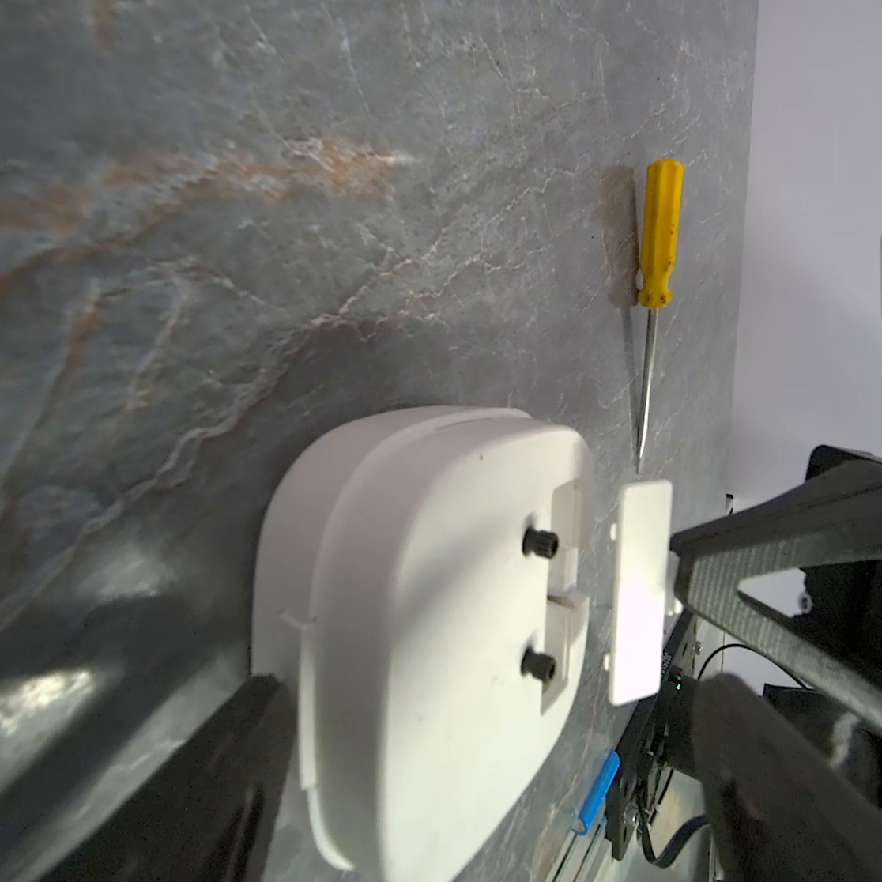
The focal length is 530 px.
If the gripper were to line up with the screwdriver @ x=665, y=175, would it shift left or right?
Right.
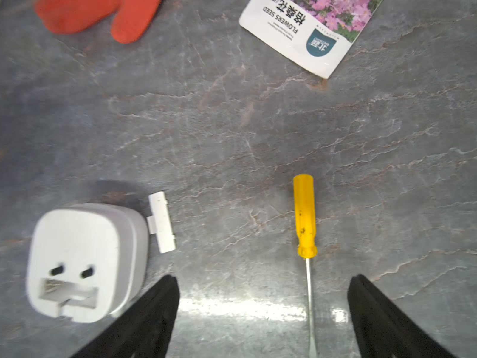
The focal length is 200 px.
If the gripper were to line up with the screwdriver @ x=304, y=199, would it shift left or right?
Right.
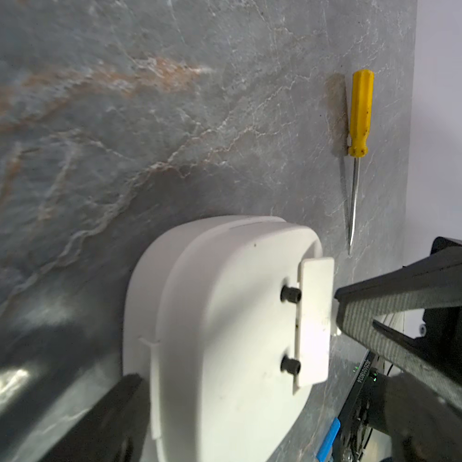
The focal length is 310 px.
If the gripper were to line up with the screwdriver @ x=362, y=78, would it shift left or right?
Right.
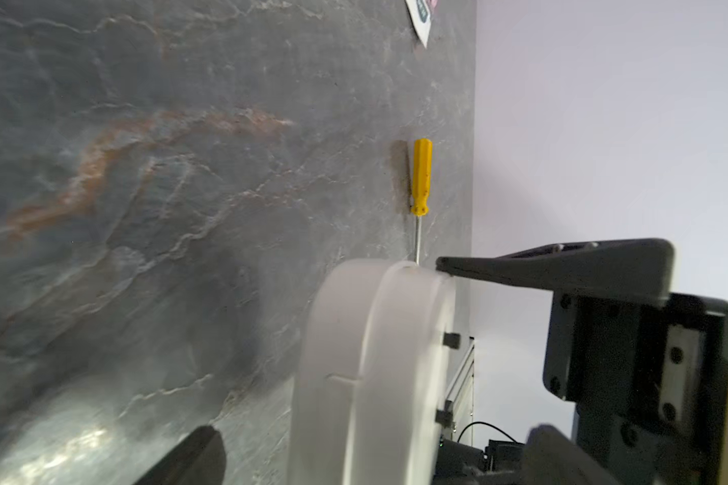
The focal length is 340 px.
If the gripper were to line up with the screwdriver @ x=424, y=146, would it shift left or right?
Right.
